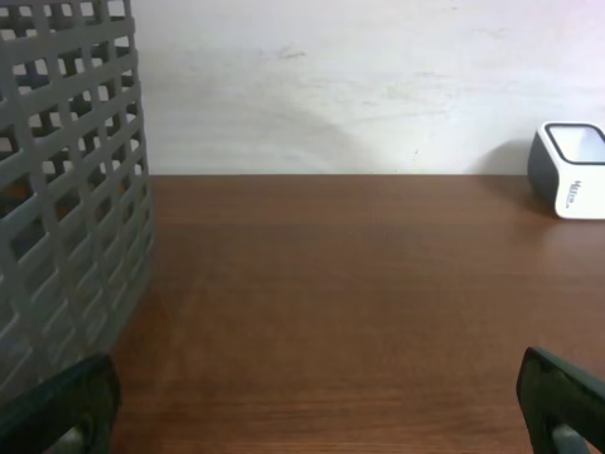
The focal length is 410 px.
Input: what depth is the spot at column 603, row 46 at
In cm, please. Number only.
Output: 52
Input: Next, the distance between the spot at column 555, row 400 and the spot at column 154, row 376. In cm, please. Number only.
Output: 29
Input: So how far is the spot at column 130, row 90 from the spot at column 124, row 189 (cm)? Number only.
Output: 8
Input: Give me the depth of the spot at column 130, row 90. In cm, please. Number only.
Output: 31
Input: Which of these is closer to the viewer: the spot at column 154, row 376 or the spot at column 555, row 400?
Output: spot at column 555, row 400
